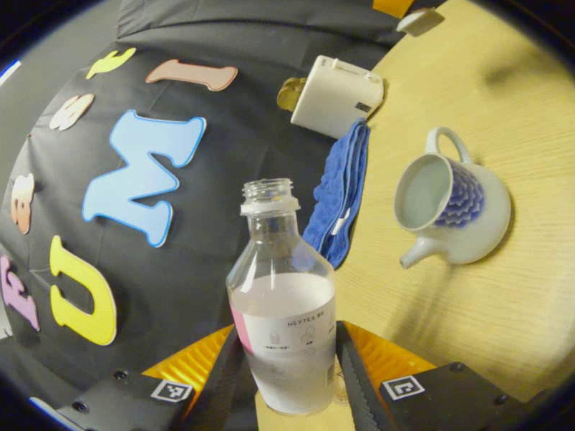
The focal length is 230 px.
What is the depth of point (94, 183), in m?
0.445
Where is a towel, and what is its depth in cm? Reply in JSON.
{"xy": [337, 193], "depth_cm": 44.4}
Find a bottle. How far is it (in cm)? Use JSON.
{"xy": [280, 277], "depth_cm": 10.2}
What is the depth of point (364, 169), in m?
0.390
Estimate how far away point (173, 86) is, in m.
0.472
